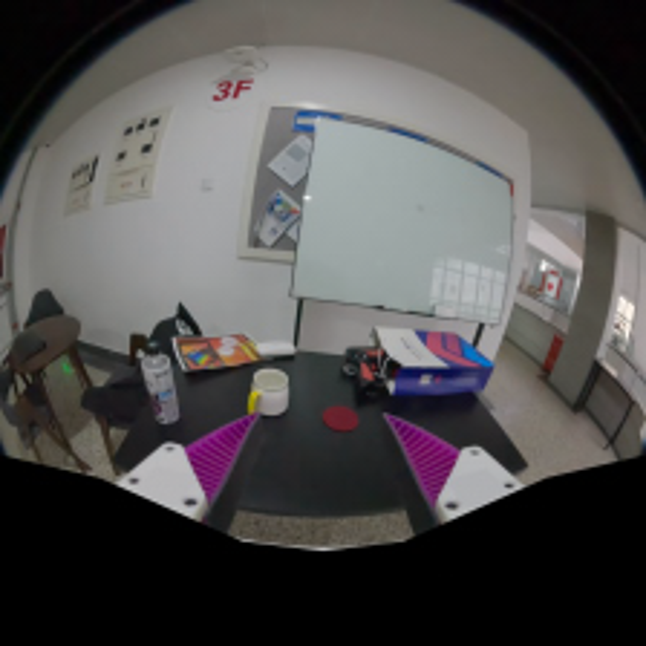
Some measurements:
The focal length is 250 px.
### camera to the orange-covered book near (x=214, y=353) distance pls
A) 18.9 inches B) 30.1 inches
B

### How far is the spot at (x=330, y=477) from me, looking through this camera?
A) 46.5 inches B) 27.8 inches C) 9.9 inches D) 16.6 inches
D

### quick q: the dark table near (x=324, y=462) under 10 inches from the cam?
A) No B) Yes
A

### What's the camera's distance to the spot at (x=284, y=361)?
A) 209.6 inches B) 111.7 inches C) 59.6 inches D) 31.7 inches
D

### Camera-to-spot at (x=186, y=148) range?
A) 44.9 inches B) 86.6 inches
A

### I want the one farther from the camera, the whiteboard near (x=405, y=217) or the small red disc near (x=347, y=413).
A) the small red disc B) the whiteboard
B

### dist the small red disc near (x=347, y=413) to the dark table near (x=324, y=462)?
A) 6.8 inches B) 4.1 inches
A

